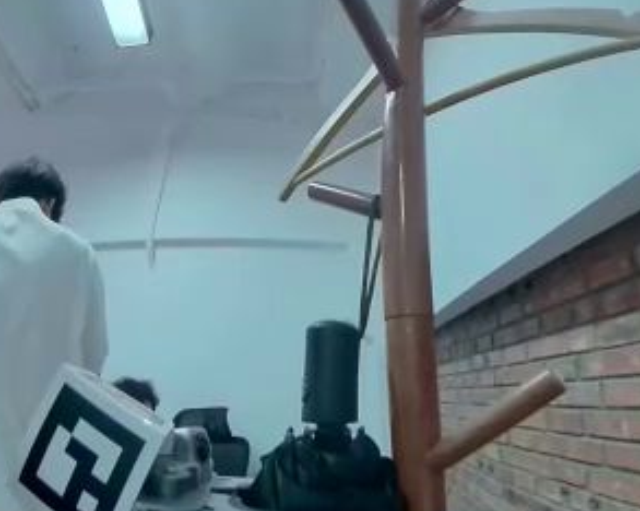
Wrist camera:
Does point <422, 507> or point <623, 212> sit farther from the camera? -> point <623, 212>
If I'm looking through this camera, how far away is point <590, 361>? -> about 44.8cm
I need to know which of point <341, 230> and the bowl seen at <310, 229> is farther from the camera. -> not in this picture
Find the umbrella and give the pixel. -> <330, 455>
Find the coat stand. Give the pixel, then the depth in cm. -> <407, 232>, 21.8cm
